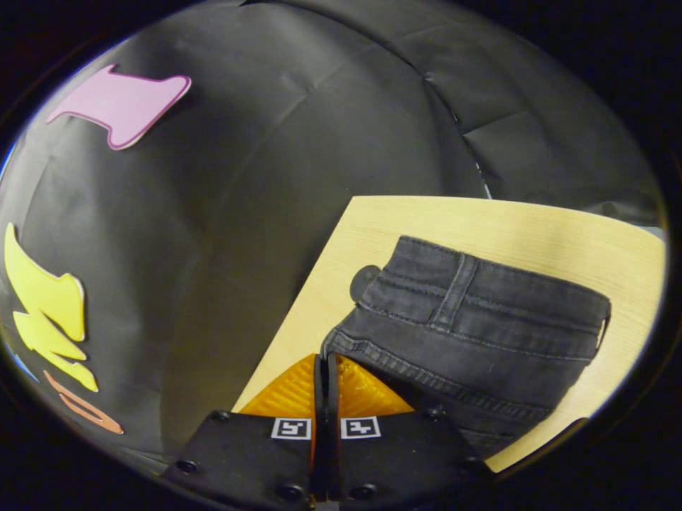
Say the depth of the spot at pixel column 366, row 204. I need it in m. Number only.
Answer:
0.381
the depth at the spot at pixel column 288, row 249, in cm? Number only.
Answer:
36.4
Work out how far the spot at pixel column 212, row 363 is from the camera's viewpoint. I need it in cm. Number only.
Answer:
31.1
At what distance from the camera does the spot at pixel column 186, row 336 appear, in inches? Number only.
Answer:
10.8
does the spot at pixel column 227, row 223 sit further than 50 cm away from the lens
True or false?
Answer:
false
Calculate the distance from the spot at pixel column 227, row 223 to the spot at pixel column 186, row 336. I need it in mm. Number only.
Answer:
211
